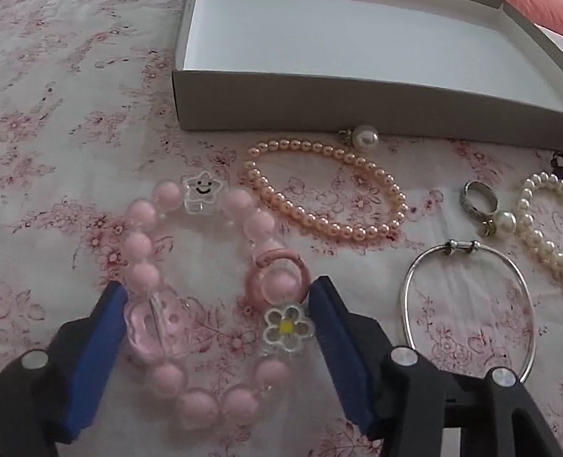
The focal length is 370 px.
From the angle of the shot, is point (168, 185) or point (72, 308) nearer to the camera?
point (72, 308)

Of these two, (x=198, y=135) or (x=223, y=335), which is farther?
(x=198, y=135)

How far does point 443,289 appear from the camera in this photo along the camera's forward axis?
138 mm

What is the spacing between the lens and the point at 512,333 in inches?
5.09

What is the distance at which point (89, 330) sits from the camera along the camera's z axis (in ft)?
0.264

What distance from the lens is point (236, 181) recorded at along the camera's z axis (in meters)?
0.155

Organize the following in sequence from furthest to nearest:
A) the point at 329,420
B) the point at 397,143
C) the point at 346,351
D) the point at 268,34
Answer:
the point at 268,34 > the point at 397,143 > the point at 329,420 > the point at 346,351

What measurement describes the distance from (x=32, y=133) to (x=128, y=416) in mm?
153

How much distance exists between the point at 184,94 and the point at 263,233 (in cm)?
7.0

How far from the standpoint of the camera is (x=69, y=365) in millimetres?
67

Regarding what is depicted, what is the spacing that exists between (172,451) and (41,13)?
36.0 centimetres

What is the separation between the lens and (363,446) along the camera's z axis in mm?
104

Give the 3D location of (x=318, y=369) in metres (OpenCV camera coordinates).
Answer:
(0.014, 0.047, 0.117)

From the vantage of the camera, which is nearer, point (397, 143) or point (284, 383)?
point (284, 383)

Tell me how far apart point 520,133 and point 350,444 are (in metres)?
0.191

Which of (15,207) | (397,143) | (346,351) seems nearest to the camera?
(346,351)

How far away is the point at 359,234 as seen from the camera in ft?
0.473

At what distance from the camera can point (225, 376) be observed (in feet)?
0.366

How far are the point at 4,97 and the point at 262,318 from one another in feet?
0.692

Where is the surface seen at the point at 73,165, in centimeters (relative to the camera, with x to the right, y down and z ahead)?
(-9.7, -2.9, 14.9)

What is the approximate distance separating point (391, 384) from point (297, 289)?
59 mm

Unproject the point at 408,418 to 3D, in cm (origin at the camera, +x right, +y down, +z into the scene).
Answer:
(2.6, 3.7, 6.2)

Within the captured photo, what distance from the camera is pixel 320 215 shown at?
0.151m
